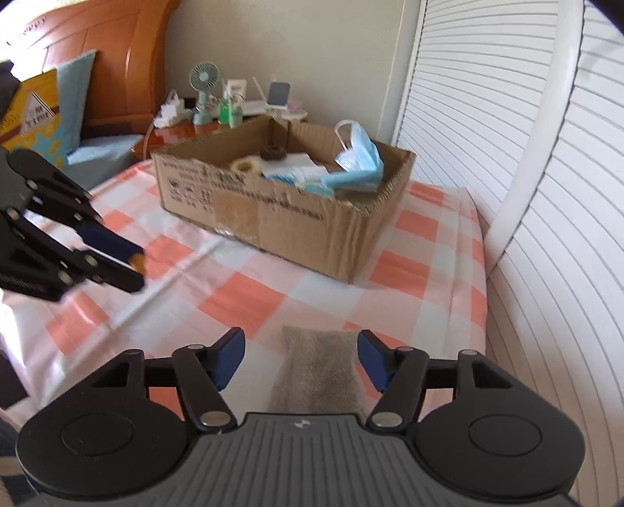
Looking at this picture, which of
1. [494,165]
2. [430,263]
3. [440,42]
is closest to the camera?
[430,263]

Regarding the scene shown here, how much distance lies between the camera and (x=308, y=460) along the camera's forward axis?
0.141ft

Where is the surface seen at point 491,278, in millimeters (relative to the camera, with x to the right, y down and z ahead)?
(274, 15, 355)

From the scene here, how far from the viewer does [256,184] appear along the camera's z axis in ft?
0.789

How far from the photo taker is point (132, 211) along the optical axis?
1.083ft

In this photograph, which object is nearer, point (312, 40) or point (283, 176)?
point (283, 176)

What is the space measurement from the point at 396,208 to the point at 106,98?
1018 millimetres

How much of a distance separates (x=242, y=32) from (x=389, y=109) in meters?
0.609

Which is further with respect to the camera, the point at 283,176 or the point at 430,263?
the point at 283,176

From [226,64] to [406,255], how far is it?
0.995m

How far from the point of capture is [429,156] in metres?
0.680

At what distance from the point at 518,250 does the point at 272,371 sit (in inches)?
13.02

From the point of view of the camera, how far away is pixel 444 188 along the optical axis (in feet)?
1.540

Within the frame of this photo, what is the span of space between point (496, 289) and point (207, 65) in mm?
941

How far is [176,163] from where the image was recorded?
0.270 metres

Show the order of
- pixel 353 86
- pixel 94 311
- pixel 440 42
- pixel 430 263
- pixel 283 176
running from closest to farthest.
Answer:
pixel 94 311
pixel 430 263
pixel 283 176
pixel 440 42
pixel 353 86

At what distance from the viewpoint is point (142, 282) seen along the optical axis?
18.1 centimetres

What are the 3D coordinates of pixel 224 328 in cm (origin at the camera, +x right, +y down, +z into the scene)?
(-6.0, 4.8, 21.7)

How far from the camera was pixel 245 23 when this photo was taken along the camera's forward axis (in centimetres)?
74.2

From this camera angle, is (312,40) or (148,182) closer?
(148,182)

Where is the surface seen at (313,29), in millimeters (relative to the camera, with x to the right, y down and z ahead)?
(43, -829, 758)

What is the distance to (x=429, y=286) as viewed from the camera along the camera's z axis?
27.0 cm

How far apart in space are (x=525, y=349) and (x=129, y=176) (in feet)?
2.006
